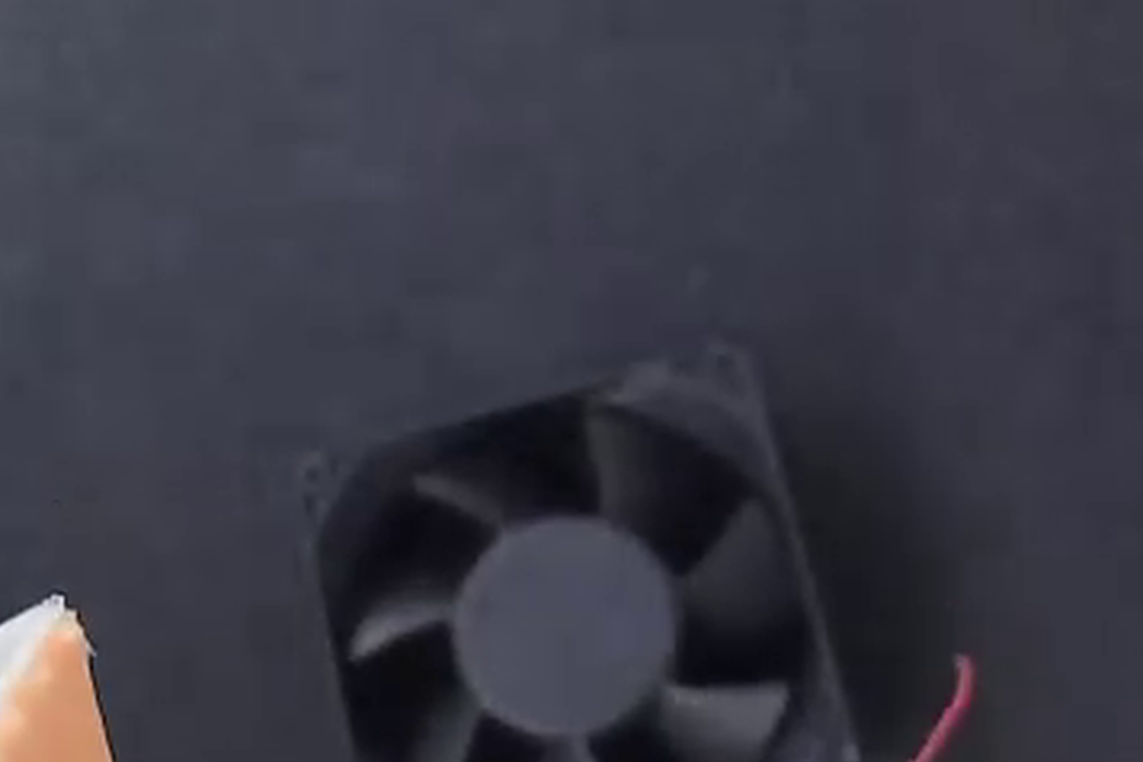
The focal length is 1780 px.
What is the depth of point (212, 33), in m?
0.42
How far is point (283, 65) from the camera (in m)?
0.41
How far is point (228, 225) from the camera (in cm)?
39.7
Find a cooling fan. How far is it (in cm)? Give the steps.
Location: (597, 709)
Endpoints: (351, 716), (810, 586)
Apparent size = sqrt((810 - 351)^2 + (716 - 586)^2) = 477 px
Physical size ≈ 9.0 cm
Depth = focal length * physical size / apparent size = 1780 * 9.0 / 477 = 33.6 cm
